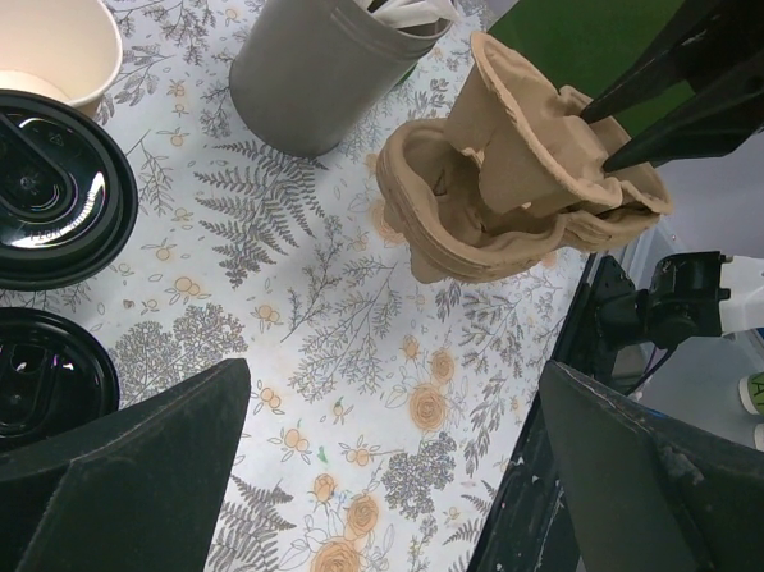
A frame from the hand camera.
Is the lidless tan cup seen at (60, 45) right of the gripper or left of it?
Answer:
left
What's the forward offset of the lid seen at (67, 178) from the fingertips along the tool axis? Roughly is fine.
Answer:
10 cm
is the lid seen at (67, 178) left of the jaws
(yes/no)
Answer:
yes
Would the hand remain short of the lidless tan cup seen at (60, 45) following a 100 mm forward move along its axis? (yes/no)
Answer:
yes
